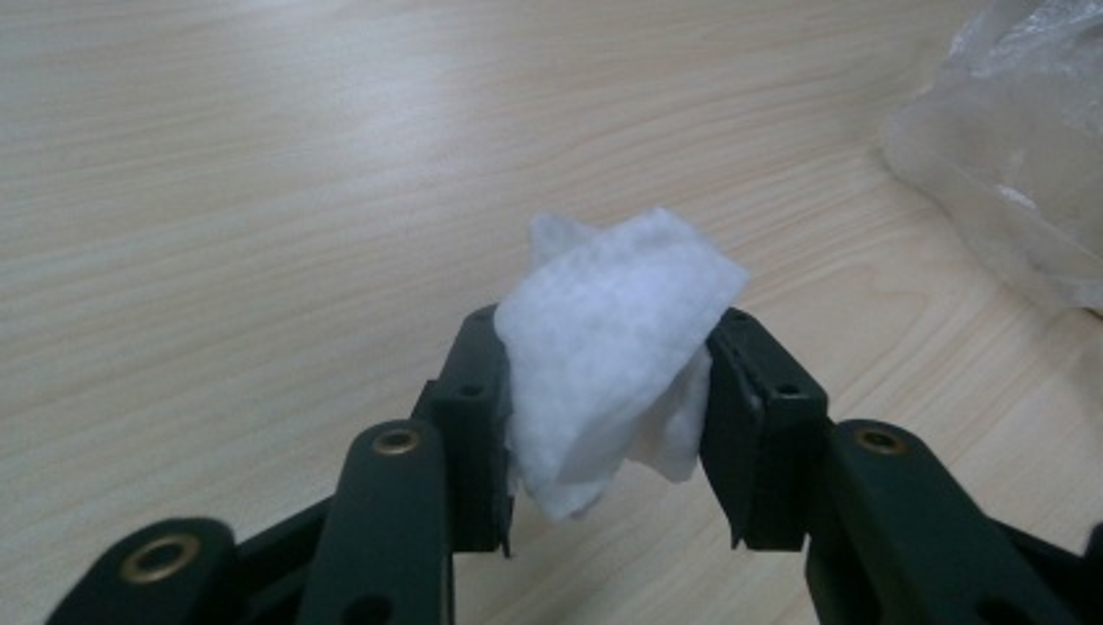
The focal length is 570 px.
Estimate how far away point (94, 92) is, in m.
0.206
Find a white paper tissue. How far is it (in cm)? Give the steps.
Location: (607, 319)
Opposite edges: (560, 516), (643, 215)
Span in pixels = sqrt((643 - 560)^2 + (516 - 215)^2) = 312 px
Real span ≈ 4.9 cm
Depth = focal length * real span / span in pixels = 570 * 4.9 / 312 = 9.0 cm
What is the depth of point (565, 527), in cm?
14.7
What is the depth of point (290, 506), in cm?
13.7
